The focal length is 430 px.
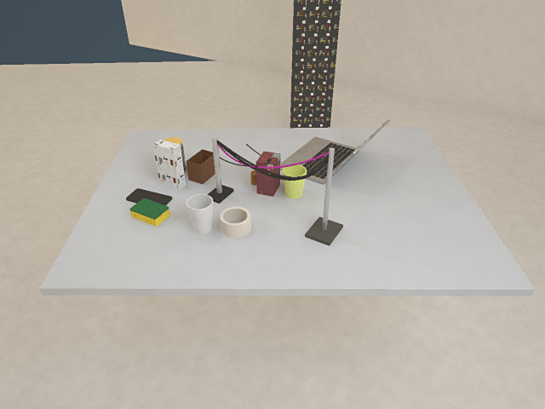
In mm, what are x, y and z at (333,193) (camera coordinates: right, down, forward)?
(213, -38, 1510)

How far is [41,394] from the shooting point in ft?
6.107

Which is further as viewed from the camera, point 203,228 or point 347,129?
point 347,129

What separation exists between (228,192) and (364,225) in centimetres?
47.2

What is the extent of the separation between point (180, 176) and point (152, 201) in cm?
15.6

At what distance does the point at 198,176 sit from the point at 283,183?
0.309 m

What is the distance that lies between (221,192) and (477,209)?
2.802 ft

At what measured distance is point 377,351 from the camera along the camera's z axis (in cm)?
206.7

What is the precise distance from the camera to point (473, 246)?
1.287 meters

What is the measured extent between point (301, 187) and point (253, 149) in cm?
38.9

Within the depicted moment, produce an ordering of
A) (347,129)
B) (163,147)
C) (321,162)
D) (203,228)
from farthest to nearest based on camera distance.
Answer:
1. (347,129)
2. (321,162)
3. (163,147)
4. (203,228)

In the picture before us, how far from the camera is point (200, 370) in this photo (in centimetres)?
197.1

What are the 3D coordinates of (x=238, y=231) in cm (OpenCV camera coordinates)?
(-10.6, 8.2, 130.2)

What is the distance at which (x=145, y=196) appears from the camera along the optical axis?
1481 mm

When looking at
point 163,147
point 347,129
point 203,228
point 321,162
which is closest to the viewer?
point 203,228

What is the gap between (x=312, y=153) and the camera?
67.63 inches

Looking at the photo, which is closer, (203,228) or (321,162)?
(203,228)

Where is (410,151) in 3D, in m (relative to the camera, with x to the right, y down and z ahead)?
(0.559, -0.216, 1.757)

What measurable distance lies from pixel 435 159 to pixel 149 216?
1110 mm

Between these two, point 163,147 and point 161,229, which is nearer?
point 161,229

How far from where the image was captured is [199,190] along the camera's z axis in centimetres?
152.6

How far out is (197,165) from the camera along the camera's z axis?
1519mm

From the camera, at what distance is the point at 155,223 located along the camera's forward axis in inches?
53.09
